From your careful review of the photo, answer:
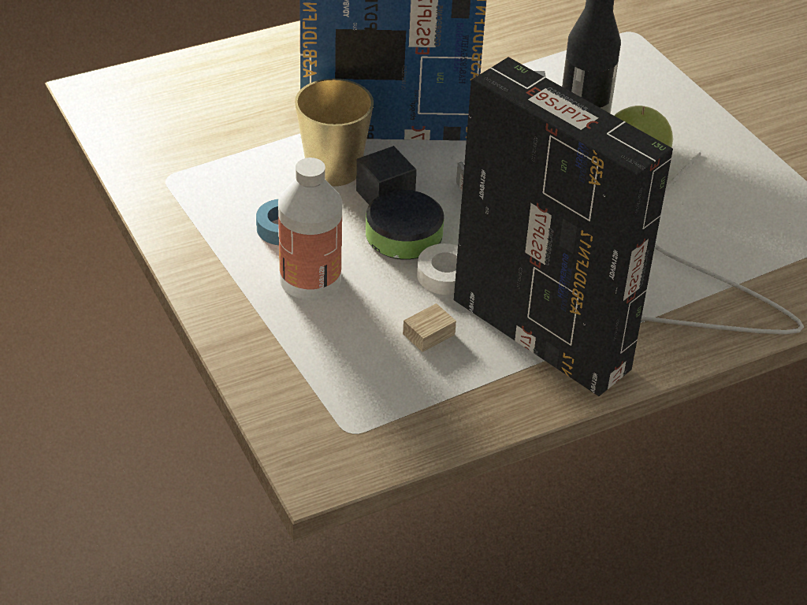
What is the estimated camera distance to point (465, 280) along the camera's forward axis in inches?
68.83

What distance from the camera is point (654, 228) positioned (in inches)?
62.13

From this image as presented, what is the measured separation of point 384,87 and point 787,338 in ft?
1.759

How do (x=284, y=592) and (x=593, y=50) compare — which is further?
(x=284, y=592)

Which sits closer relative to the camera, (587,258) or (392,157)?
(587,258)

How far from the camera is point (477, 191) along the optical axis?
1.660 meters

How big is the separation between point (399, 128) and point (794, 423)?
904 millimetres

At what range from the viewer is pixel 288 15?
326.3 centimetres

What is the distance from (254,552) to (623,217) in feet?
3.210

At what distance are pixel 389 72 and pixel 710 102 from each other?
416mm

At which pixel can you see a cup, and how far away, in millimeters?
(334, 139), 1852 millimeters

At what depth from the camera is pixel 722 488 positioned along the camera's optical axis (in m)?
2.429

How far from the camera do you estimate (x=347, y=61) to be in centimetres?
189.9

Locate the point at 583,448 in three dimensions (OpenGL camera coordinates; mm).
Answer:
(265, -215, -2475)

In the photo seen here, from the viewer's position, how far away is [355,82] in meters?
1.919

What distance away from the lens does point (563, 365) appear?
170.2cm

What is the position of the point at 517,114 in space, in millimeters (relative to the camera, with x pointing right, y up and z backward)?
(106, 175, -1562)
